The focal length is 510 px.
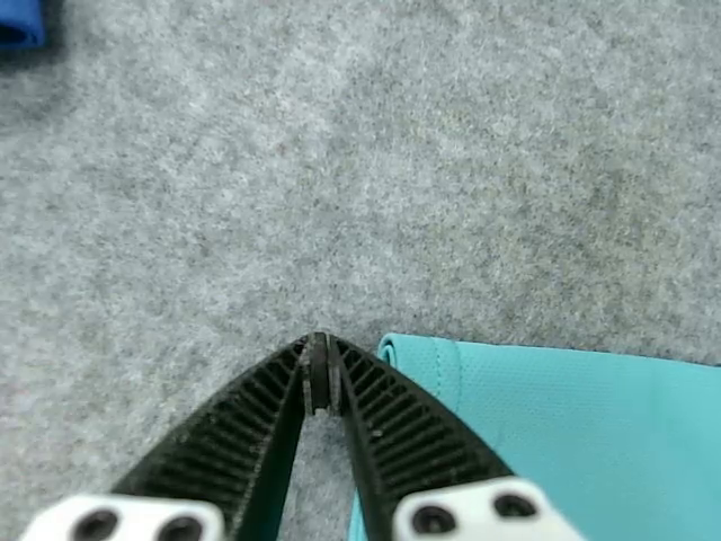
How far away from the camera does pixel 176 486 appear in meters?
0.080

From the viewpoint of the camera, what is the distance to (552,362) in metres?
0.141

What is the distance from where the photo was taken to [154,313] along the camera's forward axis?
146 mm

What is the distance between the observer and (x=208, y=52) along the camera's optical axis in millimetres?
155

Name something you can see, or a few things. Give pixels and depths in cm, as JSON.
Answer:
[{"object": "teal shirt", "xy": [551, 428], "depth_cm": 13.9}, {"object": "grey table", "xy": [337, 145], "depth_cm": 15.7}]

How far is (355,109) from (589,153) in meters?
0.078

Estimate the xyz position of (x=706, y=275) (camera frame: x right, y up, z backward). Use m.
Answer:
(0.119, -0.003, -0.170)

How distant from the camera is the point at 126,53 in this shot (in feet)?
0.499

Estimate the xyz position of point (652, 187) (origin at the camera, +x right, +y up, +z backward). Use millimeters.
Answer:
(101, 26, -170)

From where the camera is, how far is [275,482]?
95mm

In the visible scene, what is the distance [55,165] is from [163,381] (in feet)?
0.226

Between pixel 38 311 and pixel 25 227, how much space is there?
2.4 cm

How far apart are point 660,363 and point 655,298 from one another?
0.025 m

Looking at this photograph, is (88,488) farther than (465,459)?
Yes

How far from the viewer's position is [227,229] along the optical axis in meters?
0.150

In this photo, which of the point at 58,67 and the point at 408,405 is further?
the point at 58,67

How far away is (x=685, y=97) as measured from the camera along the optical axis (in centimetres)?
17.5

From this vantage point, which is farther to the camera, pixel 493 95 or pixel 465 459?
pixel 493 95
